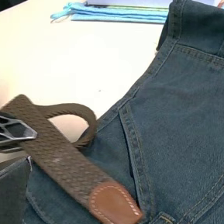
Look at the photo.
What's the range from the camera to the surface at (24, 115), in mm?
It's 258mm away.

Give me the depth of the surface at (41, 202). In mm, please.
Maybe 239mm.

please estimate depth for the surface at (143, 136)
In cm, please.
Approximately 27.7cm.

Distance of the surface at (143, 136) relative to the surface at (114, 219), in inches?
roughly 3.6in

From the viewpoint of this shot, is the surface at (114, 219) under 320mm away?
yes

